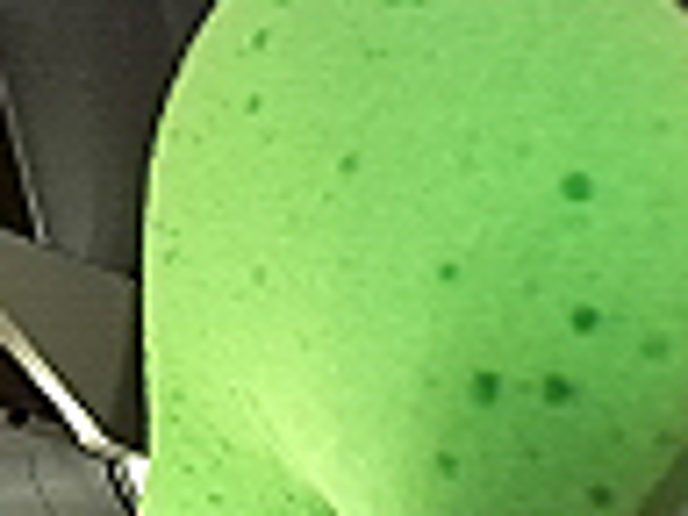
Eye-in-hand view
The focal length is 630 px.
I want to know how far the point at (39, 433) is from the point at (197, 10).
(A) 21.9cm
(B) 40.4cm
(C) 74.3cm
A
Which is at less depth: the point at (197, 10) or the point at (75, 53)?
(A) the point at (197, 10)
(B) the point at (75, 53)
A
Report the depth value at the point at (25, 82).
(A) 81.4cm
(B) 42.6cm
B
